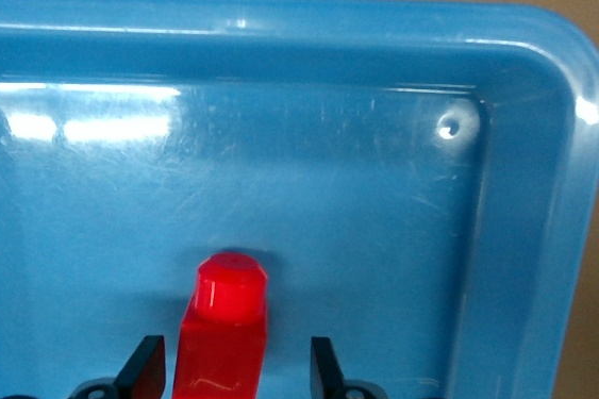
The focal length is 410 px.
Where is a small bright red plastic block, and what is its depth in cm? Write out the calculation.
Location: (223, 327)
Edge pixels: (180, 328), (265, 340)
Span in pixels = √((265 - 180)² + (340 - 328)²) = 86 px
Real span ≈ 3.0 cm
Distance = focal length · real span / span in pixels = 410 · 3.0 / 86 = 14.3 cm
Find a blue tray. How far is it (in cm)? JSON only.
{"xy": [394, 151], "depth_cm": 16.2}
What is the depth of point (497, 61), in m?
0.131
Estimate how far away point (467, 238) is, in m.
0.171
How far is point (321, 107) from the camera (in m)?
0.158
